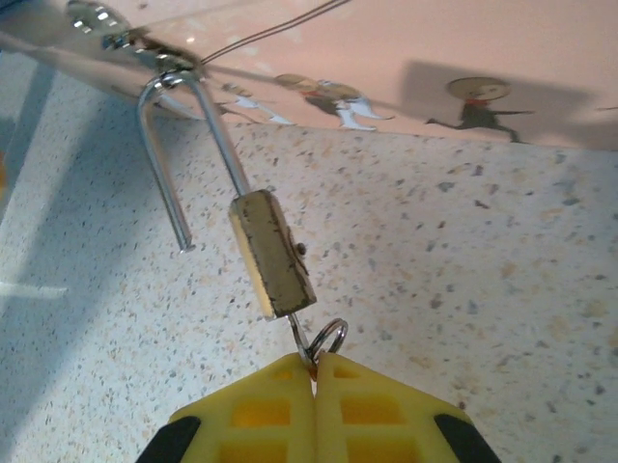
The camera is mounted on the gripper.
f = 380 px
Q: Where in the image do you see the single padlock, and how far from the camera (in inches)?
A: (272, 253), 3.1 inches
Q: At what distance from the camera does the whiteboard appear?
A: Not in the image
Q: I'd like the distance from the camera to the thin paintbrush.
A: Not in view
